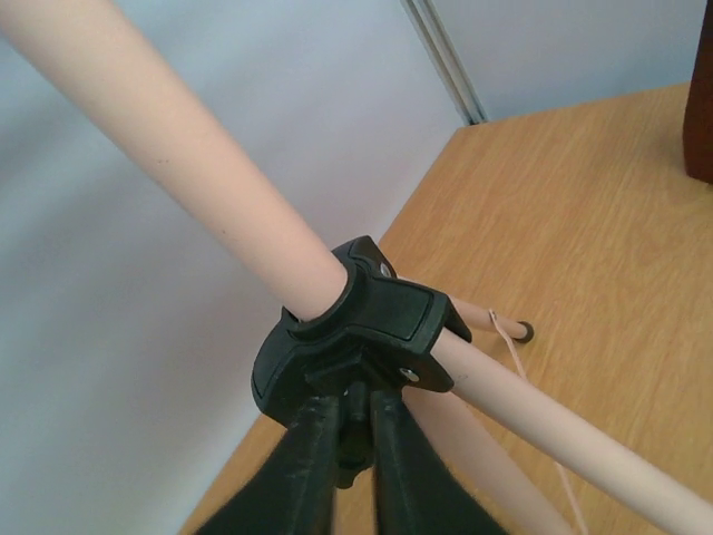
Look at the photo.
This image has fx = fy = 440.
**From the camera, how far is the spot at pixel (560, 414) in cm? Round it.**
11 cm

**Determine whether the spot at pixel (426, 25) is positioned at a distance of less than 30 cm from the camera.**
nope

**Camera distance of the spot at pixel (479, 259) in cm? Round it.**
51 cm

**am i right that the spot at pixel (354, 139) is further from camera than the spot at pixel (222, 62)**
yep

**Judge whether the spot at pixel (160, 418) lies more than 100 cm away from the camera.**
nope

